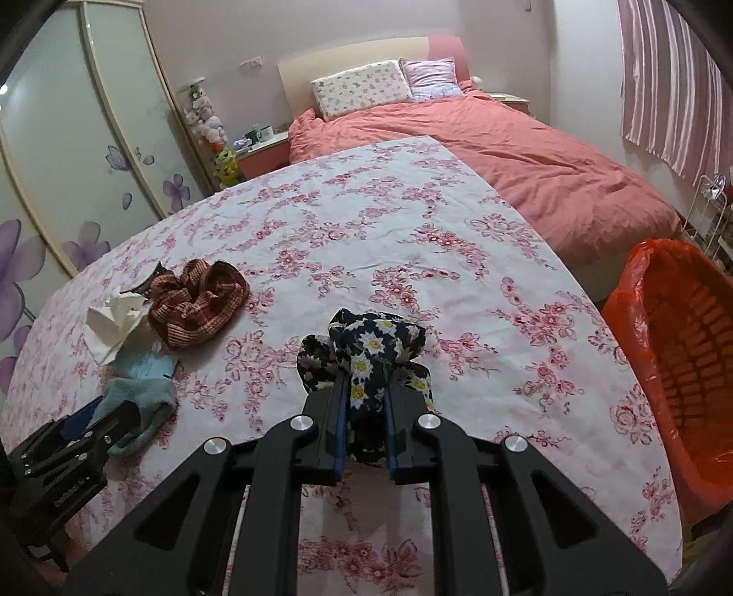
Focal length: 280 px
### Which of pixel 274,129 and pixel 553,135 is at the greater distance from the camera?
pixel 274,129

### Camera-to-pixel 482,162 range in inches? Leave out the unit.
34.2

### Which is nearest the camera out of pixel 506,86 and pixel 328,278?
pixel 328,278

### Roughly how far is pixel 328,278 from pixel 204,106 in the actual scene in inches? Leave out the unit.
87.7

### Along the viewing direction, how far away is pixel 403,518 in inches? Leave out the unit.
3.9

### Quick one: depth of pixel 204,106 in inches? Leave out the unit.
58.1

### Measure pixel 553,135 to pixel 274,129, straight line. In inches, please. Leave out the unit.
78.1

